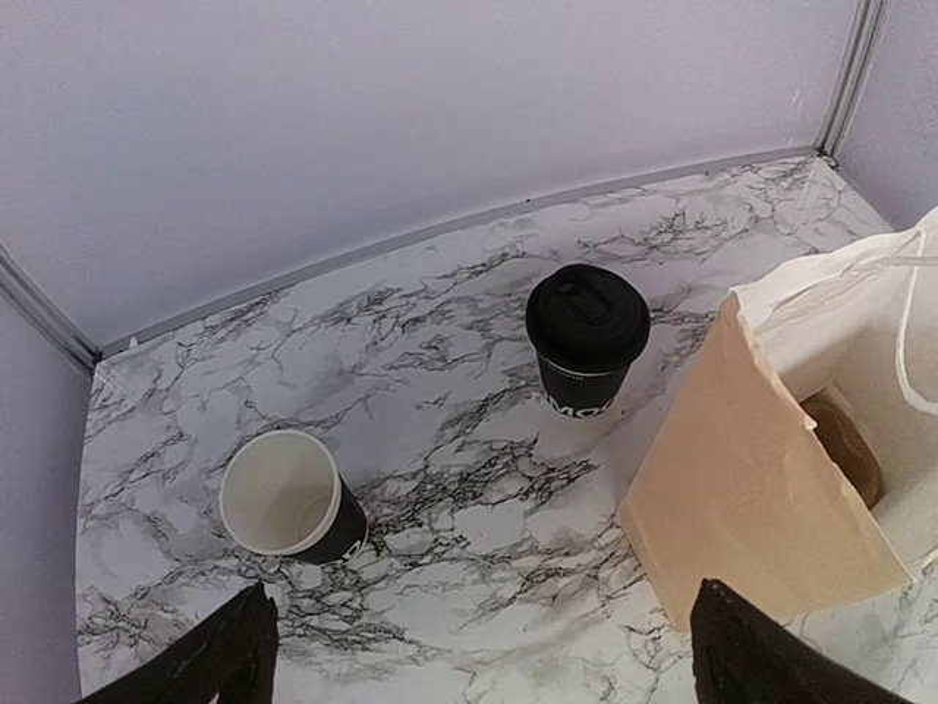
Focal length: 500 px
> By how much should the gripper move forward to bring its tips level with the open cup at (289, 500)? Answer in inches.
7.5
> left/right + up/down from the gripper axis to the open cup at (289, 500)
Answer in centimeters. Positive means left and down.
[13.5, 13.6]
